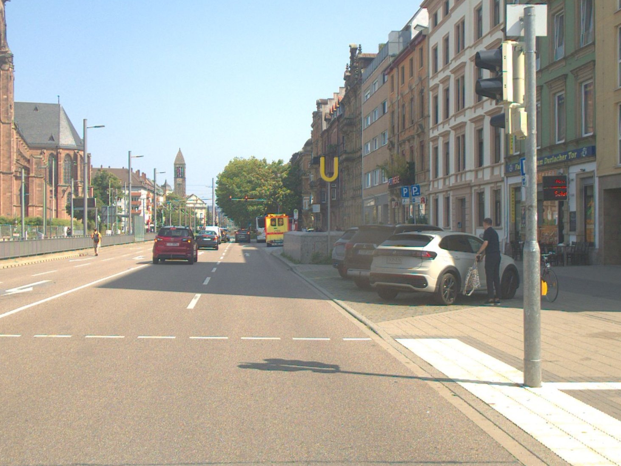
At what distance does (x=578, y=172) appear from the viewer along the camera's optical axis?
2868 centimetres

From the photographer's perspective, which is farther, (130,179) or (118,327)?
(130,179)

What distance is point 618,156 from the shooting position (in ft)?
83.8

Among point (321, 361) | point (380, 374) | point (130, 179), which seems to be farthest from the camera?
point (130, 179)

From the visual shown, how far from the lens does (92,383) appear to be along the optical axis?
6.63 metres

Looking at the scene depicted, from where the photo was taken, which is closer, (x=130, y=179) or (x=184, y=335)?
(x=184, y=335)

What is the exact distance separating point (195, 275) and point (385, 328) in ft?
40.9

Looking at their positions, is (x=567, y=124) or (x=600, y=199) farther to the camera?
(x=567, y=124)

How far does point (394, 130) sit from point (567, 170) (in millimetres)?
31635

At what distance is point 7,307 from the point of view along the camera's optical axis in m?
12.6

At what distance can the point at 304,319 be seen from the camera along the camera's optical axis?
11472 millimetres

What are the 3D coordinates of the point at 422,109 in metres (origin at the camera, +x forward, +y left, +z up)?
(52.33, -8.48, 8.96)

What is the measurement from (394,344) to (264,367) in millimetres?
2287

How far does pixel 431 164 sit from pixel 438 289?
36599 mm

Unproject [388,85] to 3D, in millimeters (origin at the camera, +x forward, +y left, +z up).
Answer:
(62422, -7109, 12755)

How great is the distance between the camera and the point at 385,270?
14.5 metres

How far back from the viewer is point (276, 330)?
10.3 m

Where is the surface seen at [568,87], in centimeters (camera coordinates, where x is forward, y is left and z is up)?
(2935, -1092, 587)

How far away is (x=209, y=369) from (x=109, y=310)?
564cm

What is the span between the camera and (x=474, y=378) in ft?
23.0

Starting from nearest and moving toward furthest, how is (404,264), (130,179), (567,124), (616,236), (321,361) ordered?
1. (321,361)
2. (404,264)
3. (616,236)
4. (567,124)
5. (130,179)

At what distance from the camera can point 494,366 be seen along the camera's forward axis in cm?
771

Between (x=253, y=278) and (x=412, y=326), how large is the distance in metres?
11.3
